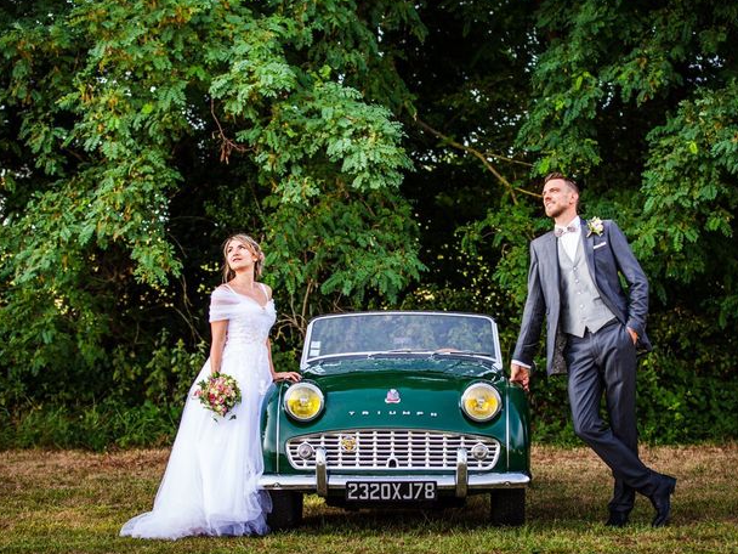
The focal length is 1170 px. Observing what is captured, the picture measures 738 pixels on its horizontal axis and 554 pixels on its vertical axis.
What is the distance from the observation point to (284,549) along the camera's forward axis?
20.9ft

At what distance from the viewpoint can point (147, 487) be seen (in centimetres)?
967

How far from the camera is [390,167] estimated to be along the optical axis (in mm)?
10803

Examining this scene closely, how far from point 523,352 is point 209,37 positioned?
5194 mm

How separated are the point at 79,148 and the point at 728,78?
696 cm

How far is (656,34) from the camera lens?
11574 millimetres

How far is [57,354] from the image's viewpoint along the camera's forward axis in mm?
12484

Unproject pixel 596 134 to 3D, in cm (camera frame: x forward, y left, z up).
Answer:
(1240, -241, 151)

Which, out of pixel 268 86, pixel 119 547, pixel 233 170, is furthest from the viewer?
pixel 233 170

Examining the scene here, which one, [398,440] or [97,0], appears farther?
[97,0]

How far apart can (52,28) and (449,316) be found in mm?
5441

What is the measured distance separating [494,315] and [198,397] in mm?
7503

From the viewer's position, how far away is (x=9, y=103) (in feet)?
38.7

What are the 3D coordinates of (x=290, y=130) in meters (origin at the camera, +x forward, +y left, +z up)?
(10.89, 0.73, 1.36)

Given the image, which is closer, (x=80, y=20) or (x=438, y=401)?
(x=438, y=401)

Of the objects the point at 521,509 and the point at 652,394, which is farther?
the point at 652,394

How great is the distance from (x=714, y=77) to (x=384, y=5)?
3.57 meters

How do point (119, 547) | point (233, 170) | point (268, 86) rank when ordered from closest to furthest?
point (119, 547) → point (268, 86) → point (233, 170)

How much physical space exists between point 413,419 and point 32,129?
671 centimetres

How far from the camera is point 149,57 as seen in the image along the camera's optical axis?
1058 centimetres

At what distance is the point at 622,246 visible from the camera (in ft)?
22.7

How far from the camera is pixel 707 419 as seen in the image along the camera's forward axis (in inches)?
528

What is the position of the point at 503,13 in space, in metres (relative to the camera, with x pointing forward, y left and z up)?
(13.93, -1.59, 3.12)
